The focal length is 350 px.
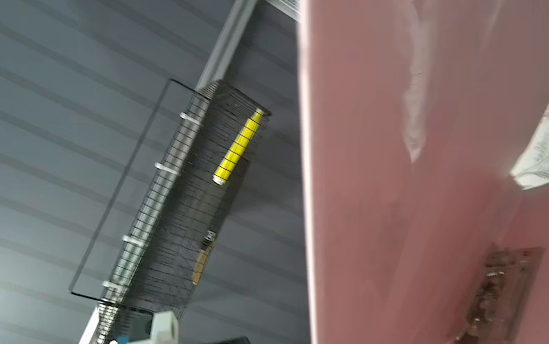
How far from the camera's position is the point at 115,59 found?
25.07 inches

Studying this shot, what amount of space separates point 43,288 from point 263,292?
0.35 meters

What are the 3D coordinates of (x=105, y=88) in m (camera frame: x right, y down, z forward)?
(-0.269, -0.124, 0.633)

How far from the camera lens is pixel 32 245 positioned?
1.992ft

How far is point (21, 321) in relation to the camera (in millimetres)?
599

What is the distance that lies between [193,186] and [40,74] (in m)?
0.28

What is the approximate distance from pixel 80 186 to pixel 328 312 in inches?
24.72

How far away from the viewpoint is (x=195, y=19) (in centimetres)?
66.2

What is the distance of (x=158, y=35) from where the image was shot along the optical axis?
2.132 feet

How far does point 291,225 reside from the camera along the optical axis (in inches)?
27.06

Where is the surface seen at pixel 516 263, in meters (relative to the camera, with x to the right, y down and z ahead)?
(0.188, 0.066, 0.242)

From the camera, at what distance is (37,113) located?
2.019 feet

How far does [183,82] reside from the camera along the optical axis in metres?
0.65

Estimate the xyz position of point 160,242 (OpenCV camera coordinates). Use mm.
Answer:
(-189, 116, 627)

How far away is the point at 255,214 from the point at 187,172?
0.14m

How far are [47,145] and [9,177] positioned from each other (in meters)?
0.07

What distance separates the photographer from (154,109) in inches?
25.33

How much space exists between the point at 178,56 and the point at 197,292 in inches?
15.49
